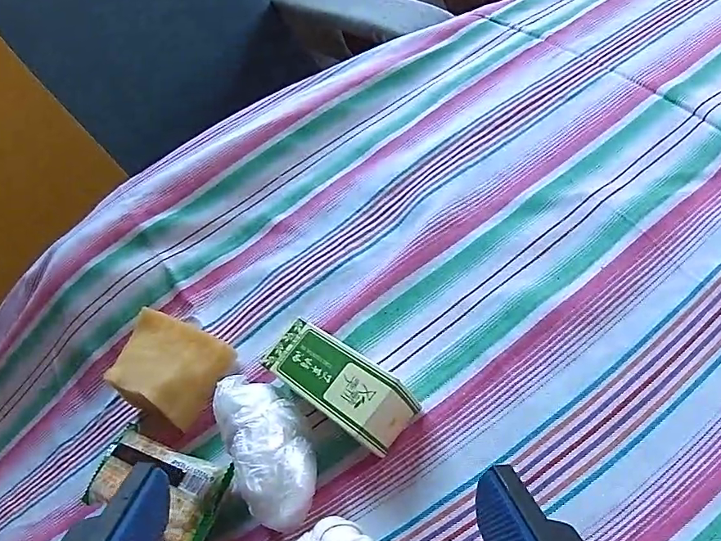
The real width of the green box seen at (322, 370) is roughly 0.030 m.
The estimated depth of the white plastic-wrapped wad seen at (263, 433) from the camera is 0.219 m.
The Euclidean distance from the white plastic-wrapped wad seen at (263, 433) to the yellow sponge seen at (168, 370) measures 0.091 m.
